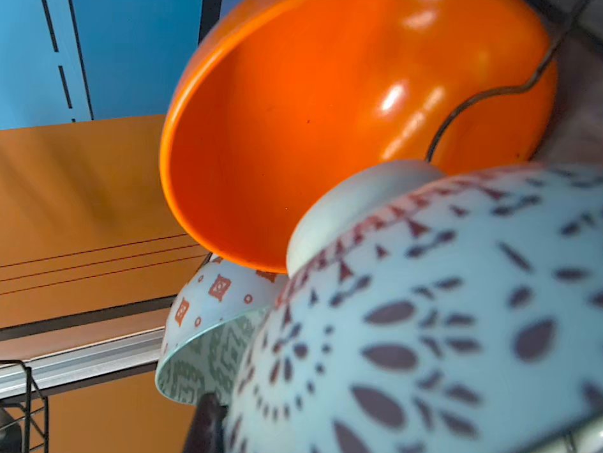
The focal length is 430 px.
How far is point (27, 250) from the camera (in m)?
0.40
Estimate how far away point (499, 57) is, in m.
0.11
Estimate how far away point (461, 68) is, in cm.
12.2
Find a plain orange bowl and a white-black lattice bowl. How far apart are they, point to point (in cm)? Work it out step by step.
Plain orange bowl: at (338, 96), depth ≈ 14.3 cm
White-black lattice bowl: at (504, 328), depth ≈ 5.0 cm
Gap in the image plane ≈ 4.0 cm
Depth gap = 14.3 - 5.0 = 9.3 cm
Total distance = √(gap in the image plane² + depth gap²) = √(4.0² + 9.3²) = 10.1 cm
